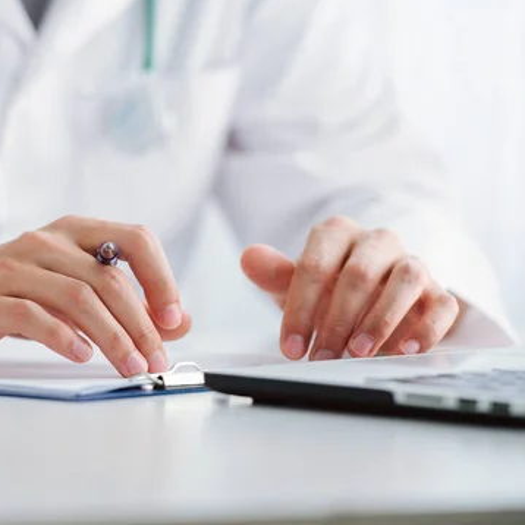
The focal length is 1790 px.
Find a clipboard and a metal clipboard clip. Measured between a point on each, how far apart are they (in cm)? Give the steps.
Clipboard: pixel (10, 386), depth ≈ 100.4 cm
Metal clipboard clip: pixel (175, 377), depth ≈ 102.9 cm
Gap in the image plane ≈ 9.3 cm
Depth gap = 102.9 − 100.4 = 2.5 cm
Distance = √(gap in the image plane² + depth gap²) = √(9.3² + 2.5²) = 9.6 cm
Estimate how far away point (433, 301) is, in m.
1.232
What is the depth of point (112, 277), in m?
1.122
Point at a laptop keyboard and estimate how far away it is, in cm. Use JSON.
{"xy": [487, 382], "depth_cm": 93.0}
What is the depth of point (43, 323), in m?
1.108
